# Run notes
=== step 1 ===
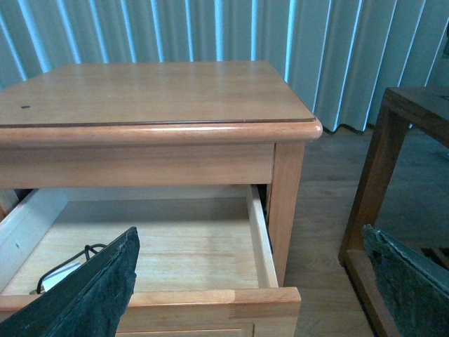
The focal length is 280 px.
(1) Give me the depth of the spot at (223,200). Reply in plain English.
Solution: The distance from the camera to the spot at (223,200) comes out to 0.518 metres.
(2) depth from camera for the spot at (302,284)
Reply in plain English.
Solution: From where the picture was taken, the spot at (302,284) is about 0.694 metres away.
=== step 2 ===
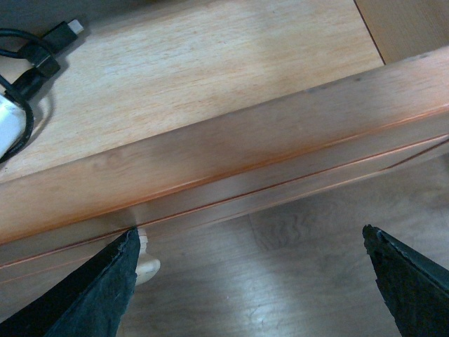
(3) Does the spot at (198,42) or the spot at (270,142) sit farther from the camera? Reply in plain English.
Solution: Comparing the spot at (270,142) and the spot at (198,42), the more distant object is the spot at (198,42).
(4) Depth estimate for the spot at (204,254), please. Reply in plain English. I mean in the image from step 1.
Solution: The estimated depth of the spot at (204,254) from the camera is 0.412 metres.
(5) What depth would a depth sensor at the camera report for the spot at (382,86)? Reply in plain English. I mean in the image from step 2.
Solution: From the look of it, the spot at (382,86) is 0.070 metres from the camera.
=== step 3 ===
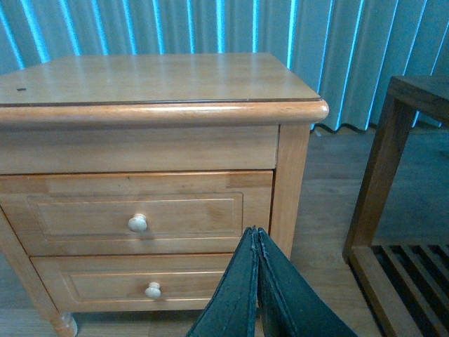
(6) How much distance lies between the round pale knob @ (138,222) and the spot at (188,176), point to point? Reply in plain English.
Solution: The distance separating the round pale knob @ (138,222) and the spot at (188,176) is roughly 0.096 metres.
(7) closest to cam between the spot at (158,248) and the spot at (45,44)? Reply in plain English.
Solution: Of the two, the spot at (158,248) and the spot at (45,44), the one nearest the camera is the spot at (158,248).
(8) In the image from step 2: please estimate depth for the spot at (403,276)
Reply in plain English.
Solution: From where the picture was taken, the spot at (403,276) is about 0.080 metres away.
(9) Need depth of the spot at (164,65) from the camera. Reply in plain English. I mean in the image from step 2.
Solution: The spot at (164,65) sits 0.208 metres from the camera.
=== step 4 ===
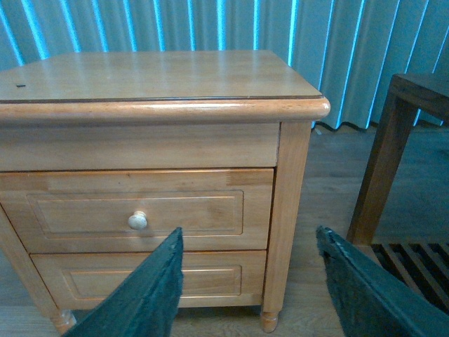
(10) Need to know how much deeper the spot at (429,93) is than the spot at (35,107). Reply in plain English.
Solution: The front-to-back separation from the spot at (35,107) back to the spot at (429,93) is 0.119 metres.
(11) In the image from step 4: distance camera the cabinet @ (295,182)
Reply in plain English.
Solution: Along the camera's viewing axis, the cabinet @ (295,182) is 0.371 metres out.
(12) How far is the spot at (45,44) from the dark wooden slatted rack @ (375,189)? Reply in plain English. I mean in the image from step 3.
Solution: The spot at (45,44) and the dark wooden slatted rack @ (375,189) are 1.247 metres apart.
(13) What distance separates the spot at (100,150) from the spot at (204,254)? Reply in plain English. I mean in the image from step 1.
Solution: The direct distance between the spot at (100,150) and the spot at (204,254) works out to 0.204 metres.
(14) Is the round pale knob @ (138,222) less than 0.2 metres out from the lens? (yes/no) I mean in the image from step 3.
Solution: no
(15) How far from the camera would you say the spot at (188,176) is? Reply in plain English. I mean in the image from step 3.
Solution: The spot at (188,176) sits 0.361 metres from the camera.
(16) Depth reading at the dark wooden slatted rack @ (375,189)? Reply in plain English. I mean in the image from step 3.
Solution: The estimated depth of the dark wooden slatted rack @ (375,189) from the camera is 0.619 metres.
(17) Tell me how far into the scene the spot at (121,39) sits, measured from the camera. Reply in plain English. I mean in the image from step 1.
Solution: The photo places the spot at (121,39) at a depth of 1.095 metres.
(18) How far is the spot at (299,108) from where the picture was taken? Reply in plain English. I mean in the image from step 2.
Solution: The spot at (299,108) is at a depth of 0.070 metres.
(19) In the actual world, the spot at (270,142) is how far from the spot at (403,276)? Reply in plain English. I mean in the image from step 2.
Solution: The distance from the spot at (270,142) to the spot at (403,276) is 0.057 metres.
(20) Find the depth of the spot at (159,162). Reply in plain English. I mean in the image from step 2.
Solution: The spot at (159,162) lies at roughly 0.072 metres from the camera.
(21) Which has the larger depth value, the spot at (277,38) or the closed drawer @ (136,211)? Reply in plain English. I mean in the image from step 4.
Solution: Given the spot at (277,38) and the closed drawer @ (136,211), the farther one from the lens is the spot at (277,38).
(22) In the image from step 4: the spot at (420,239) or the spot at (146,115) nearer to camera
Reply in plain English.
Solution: In the depth comparison of the spot at (420,239) and the spot at (146,115), the closer one is the spot at (146,115).
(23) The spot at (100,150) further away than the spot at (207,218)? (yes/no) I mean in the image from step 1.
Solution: no
